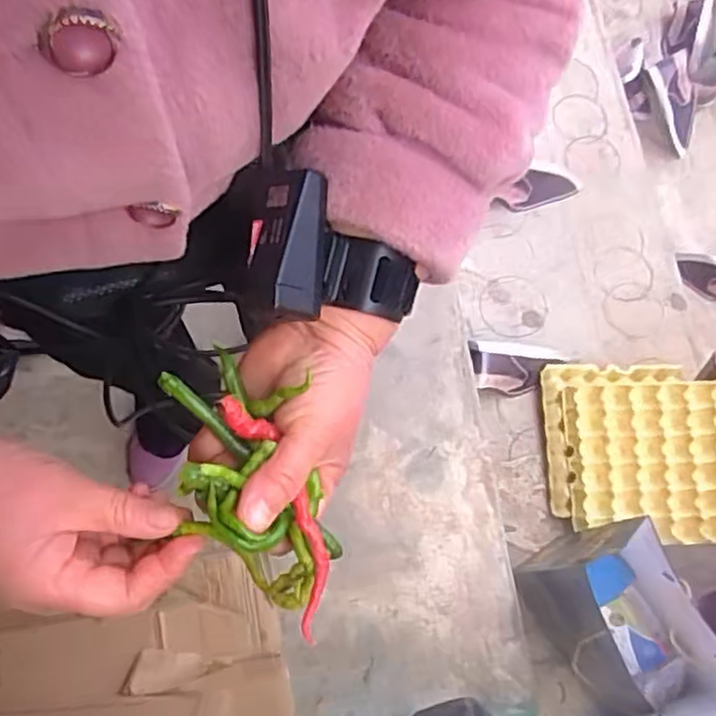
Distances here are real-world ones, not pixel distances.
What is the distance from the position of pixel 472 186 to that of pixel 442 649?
3.172ft

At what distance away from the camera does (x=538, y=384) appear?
1.393 metres

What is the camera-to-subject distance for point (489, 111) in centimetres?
32.8

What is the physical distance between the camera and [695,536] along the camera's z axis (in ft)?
4.197

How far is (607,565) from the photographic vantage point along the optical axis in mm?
1159

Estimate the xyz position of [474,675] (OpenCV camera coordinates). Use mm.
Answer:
(190, 520, 1124)

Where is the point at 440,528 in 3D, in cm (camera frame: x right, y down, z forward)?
(14.0, 29.1, 118.1)

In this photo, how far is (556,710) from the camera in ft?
4.010

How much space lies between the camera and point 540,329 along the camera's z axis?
146.1 centimetres

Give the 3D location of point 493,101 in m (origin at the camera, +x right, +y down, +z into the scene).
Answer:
(0.061, -0.116, 0.328)

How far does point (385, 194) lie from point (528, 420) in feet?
3.671

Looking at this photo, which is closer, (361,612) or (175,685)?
(175,685)

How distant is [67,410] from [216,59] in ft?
3.258

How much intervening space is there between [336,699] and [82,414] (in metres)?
0.625

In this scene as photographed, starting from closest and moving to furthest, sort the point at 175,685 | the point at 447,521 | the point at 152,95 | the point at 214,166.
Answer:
the point at 152,95 → the point at 214,166 → the point at 175,685 → the point at 447,521

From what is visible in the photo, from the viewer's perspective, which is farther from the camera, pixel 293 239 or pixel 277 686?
pixel 277 686

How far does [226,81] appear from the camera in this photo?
0.263m

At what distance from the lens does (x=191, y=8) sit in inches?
9.35

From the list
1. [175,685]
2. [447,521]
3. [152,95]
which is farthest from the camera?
[447,521]

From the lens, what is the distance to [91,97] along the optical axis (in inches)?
8.97

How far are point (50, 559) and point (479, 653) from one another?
98.3cm

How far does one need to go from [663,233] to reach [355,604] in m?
1.183

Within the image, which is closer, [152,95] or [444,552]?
[152,95]
